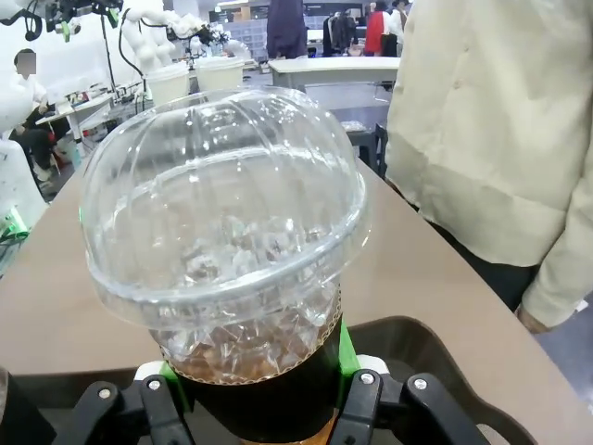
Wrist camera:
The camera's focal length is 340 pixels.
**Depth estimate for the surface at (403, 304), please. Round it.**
About 0.29 meters.

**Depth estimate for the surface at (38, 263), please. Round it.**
About 0.38 meters.

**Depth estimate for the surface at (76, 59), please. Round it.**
About 1.87 meters.

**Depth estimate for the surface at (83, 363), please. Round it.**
About 0.24 meters.

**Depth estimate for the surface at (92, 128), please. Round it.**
About 2.40 meters.

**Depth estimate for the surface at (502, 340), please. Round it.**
About 0.24 meters.

